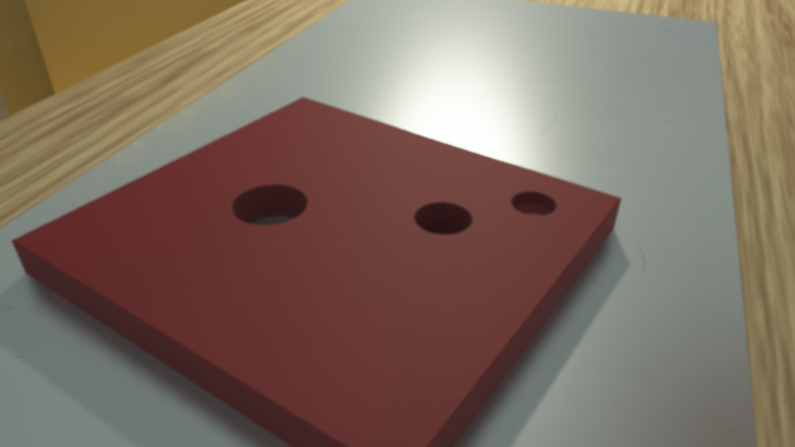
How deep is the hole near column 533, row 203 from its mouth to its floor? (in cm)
0.6
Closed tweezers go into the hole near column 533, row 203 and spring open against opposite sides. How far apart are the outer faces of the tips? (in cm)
2.0
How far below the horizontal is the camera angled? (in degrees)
35
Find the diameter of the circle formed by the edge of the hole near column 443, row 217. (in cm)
2.4
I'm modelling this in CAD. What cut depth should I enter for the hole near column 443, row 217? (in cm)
1.6
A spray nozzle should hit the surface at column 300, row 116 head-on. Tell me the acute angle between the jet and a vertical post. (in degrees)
0
